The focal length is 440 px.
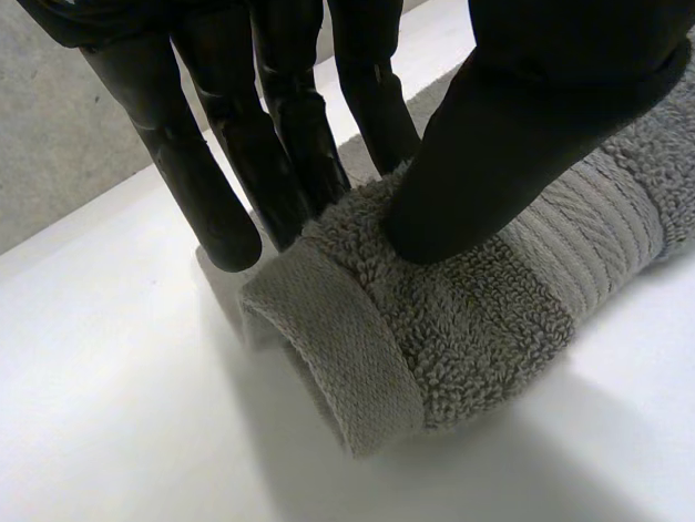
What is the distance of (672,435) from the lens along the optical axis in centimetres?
21.7

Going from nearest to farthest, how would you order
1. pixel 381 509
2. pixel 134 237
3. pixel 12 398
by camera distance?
pixel 381 509, pixel 12 398, pixel 134 237

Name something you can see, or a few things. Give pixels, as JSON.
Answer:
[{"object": "towel", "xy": [471, 314]}]

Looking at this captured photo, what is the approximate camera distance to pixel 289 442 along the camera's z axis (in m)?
0.270

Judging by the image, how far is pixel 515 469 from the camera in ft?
0.747

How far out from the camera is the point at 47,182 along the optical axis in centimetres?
55.6

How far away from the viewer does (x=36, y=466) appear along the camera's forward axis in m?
0.299

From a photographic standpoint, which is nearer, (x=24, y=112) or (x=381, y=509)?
(x=381, y=509)

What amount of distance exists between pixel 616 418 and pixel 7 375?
17.74 inches

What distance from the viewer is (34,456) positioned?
0.305 m

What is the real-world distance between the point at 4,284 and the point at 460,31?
637mm

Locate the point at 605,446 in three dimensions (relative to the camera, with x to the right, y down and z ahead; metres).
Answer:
(0.134, 0.096, 0.222)

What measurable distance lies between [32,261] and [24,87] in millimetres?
208

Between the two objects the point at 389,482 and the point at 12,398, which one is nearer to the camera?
the point at 389,482

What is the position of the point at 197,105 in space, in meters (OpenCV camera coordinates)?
(-0.208, -0.216, 0.606)

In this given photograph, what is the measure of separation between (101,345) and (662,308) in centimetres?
41.5

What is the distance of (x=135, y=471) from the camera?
11.04 inches

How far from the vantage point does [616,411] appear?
0.231 meters
